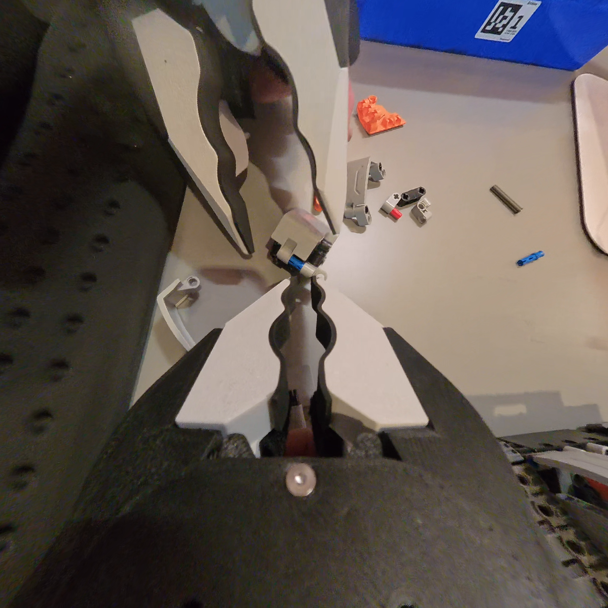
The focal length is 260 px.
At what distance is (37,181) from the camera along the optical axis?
138 millimetres

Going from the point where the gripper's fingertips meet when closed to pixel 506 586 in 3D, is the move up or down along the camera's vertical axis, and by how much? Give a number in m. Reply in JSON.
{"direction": "down", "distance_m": 0.057}

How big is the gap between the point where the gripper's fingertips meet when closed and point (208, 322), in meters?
0.064

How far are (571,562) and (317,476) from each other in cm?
12.7

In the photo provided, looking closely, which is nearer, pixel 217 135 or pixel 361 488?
pixel 361 488

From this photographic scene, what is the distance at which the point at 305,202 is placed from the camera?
188 millimetres

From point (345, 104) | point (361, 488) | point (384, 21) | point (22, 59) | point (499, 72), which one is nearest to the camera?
point (361, 488)

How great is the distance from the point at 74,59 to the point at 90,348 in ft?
0.595

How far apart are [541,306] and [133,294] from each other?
0.287 metres

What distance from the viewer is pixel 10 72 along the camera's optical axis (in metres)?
0.149

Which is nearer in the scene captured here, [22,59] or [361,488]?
[361,488]

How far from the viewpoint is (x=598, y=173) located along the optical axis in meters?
0.247

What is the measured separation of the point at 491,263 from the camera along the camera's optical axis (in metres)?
0.204

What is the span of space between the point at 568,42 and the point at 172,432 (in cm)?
45.7

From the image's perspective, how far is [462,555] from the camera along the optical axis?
0.041m

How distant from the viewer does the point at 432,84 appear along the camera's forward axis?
0.793 ft

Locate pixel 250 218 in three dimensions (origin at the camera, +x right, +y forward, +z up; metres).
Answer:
(-0.037, 0.177, 0.060)

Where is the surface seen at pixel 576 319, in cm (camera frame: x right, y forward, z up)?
(22.0, 20.5, -1.2)

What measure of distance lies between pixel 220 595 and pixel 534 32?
1.412ft

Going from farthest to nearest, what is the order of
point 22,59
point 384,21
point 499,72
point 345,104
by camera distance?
1. point 499,72
2. point 384,21
3. point 22,59
4. point 345,104

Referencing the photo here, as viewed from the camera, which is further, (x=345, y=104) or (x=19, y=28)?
(x=19, y=28)

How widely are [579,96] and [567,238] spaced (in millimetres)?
180

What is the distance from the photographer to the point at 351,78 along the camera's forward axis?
0.225m

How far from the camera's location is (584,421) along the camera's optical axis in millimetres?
184

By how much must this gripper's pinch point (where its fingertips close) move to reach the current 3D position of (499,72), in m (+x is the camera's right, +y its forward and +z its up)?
(0.201, 0.111, 0.223)

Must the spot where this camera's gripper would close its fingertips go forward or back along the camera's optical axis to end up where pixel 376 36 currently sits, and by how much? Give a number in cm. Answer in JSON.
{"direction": "forward", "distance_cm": 8.4}

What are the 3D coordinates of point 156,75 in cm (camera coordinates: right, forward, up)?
(-6.3, 10.8, 9.7)
